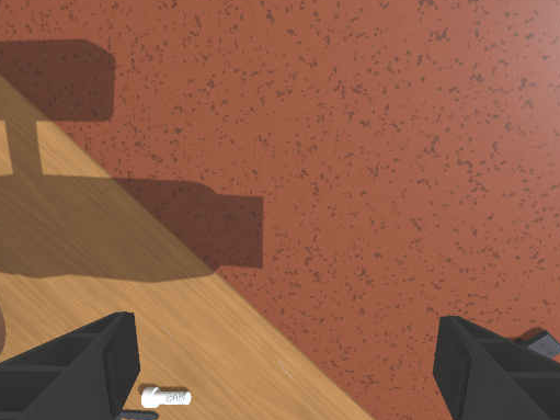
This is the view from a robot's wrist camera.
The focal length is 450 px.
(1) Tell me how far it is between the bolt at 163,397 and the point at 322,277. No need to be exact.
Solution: 5 inches
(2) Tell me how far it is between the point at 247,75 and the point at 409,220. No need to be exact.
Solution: 4 inches
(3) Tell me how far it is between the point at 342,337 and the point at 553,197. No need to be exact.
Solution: 5 inches
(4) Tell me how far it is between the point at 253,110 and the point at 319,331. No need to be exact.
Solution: 5 inches
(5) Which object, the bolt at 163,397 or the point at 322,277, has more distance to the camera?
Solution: the bolt at 163,397
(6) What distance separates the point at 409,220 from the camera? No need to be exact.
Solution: 9 inches
